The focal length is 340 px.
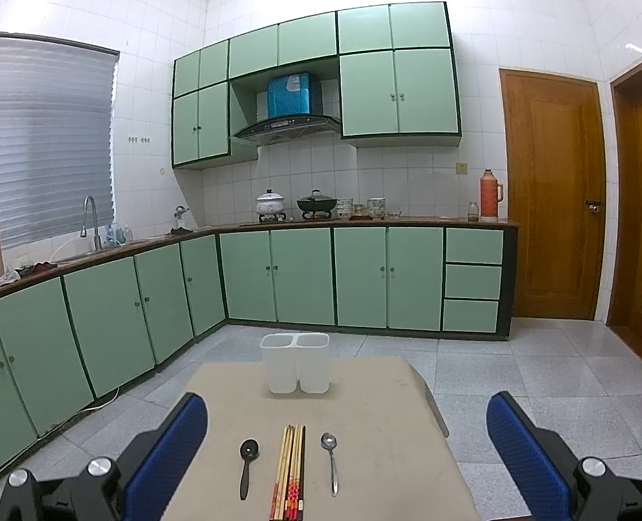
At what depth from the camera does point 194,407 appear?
109 mm

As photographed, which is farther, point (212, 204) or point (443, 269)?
point (212, 204)

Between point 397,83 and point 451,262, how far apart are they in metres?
1.25

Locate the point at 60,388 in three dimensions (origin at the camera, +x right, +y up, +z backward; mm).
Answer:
(-1326, -577, -1240)

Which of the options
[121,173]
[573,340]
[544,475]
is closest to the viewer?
[544,475]

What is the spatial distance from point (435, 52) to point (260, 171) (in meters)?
1.77

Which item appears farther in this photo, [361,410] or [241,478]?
[361,410]

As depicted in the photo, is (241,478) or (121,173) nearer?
(241,478)

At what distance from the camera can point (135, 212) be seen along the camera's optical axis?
7.871ft

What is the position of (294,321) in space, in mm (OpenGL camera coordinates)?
(-195, -445, -2490)

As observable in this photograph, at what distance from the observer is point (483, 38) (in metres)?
2.10

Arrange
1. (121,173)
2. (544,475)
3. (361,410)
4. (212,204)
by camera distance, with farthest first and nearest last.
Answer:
(212,204) → (121,173) → (361,410) → (544,475)

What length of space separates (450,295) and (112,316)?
2041mm

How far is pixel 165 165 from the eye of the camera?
2.69 meters

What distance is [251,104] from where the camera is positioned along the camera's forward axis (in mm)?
2760

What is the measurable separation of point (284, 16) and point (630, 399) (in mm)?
3891

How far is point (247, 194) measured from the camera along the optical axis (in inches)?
119.60

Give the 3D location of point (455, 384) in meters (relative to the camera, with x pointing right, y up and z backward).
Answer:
(0.694, -0.633, -1.576)

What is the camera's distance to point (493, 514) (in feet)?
2.44

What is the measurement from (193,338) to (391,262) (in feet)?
4.83

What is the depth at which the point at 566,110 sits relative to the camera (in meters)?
1.98

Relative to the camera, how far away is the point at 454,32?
2.17 m

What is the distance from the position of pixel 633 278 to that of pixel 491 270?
142.0 centimetres
